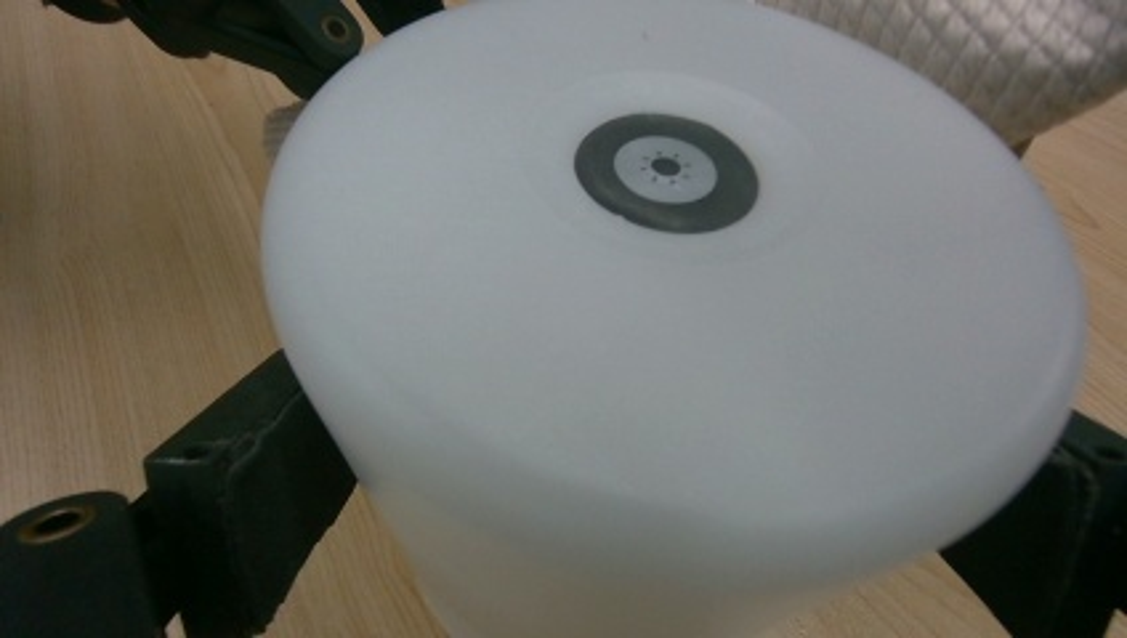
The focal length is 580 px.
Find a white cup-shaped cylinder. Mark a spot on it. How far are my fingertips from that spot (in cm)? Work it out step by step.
Where the fingertips would meet: pixel (607, 363), depth ≈ 11.2 cm
White cup-shaped cylinder: pixel (671, 418), depth ≈ 4.9 cm
Forward = object depth - fingertip depth = 4.9 - 11.2 = -6.3 cm
Right of the fingertips ≈ 0.0 cm
Down from the fingertips ≈ 0.0 cm
Distance = sqrt(forward^2 + right^2 + down^2) = sqrt((-6.3)^2 + 0.0^2 + 0.0^2) = 6.3 cm
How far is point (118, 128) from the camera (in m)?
0.24
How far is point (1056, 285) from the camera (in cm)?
6.1
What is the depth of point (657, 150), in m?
0.07
